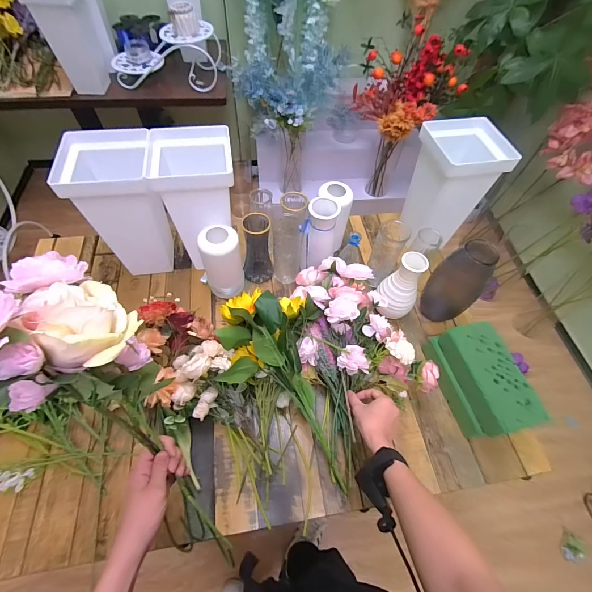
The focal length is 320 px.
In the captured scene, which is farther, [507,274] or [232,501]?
[507,274]

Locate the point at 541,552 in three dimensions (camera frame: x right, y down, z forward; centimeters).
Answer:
(92.4, 96.2, 120.4)

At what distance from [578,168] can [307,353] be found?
1.55 metres

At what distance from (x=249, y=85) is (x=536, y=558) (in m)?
2.20

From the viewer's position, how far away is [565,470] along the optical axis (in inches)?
61.50

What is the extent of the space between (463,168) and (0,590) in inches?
75.15

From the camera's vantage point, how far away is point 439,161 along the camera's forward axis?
75.1cm

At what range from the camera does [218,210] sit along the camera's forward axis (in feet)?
2.44

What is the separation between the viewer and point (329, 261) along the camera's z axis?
29.90 inches

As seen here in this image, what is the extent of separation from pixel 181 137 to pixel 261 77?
94.6cm

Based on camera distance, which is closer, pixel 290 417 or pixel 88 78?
pixel 290 417

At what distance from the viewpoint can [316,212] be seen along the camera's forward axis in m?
0.77

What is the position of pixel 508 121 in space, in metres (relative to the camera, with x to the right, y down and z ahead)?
(1.173, -0.963, 1.764)

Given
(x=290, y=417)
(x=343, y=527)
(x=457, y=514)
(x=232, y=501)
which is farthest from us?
(x=457, y=514)

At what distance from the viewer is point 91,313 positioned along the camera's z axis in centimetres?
26.7

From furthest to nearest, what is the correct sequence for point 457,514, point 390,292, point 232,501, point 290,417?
1. point 457,514
2. point 390,292
3. point 290,417
4. point 232,501

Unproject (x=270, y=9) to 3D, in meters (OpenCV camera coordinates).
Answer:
(-0.115, -1.308, 1.465)

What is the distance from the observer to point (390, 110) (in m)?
1.57

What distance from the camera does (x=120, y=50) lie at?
139.4 centimetres

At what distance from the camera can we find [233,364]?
2.049 feet

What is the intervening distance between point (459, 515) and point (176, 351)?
1357 millimetres

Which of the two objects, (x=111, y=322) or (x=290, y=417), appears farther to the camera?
(x=290, y=417)

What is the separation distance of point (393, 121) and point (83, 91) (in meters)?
1.37
